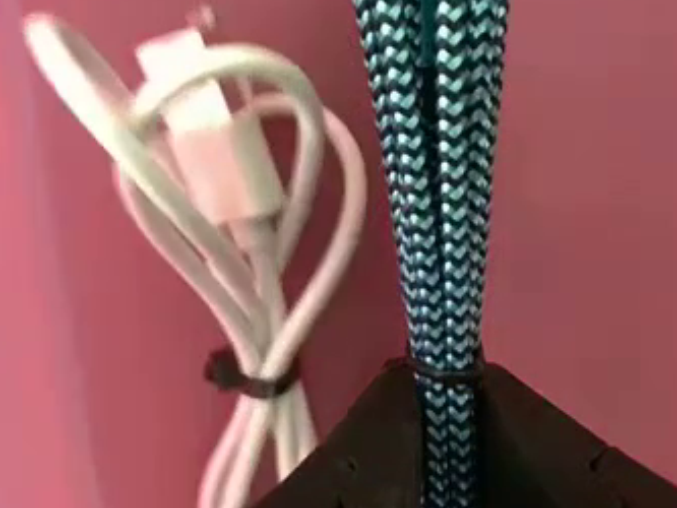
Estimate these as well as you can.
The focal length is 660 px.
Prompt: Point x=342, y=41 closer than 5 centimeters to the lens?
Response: No

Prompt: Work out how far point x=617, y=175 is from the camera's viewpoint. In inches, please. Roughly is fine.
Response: Approximately 5 inches.

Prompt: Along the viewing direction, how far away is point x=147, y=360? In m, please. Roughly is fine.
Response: Looks like 0.13 meters.

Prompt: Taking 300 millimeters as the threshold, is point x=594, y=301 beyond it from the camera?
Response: No

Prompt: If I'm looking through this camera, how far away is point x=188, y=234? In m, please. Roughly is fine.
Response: I'd estimate 0.10 meters.

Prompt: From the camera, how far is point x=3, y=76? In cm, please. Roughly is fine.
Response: It's about 12 centimeters away.

